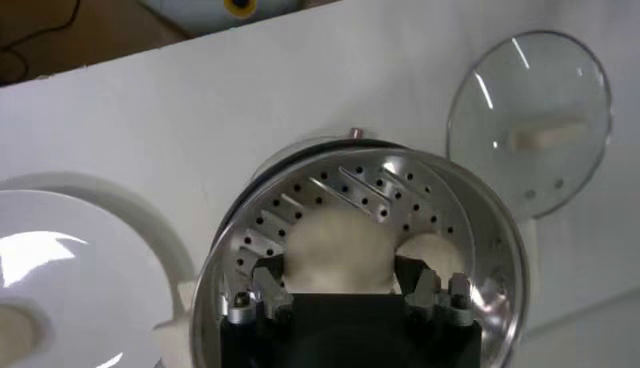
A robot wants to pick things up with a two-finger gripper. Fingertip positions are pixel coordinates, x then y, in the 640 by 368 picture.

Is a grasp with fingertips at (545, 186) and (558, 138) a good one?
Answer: No

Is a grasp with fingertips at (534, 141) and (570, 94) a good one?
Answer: No

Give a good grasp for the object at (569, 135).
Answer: [[541, 159], [551, 109]]

